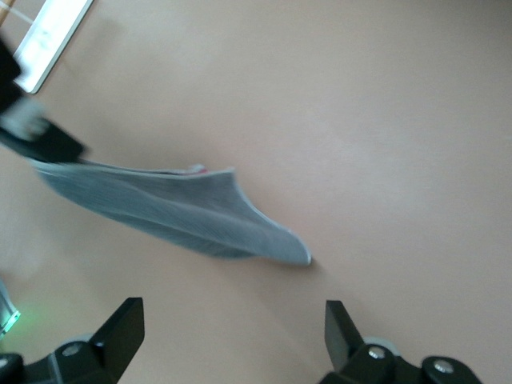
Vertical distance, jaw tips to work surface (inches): 10.7
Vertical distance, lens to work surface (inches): 16.9
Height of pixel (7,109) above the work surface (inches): 9.2
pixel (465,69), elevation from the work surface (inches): 0.0
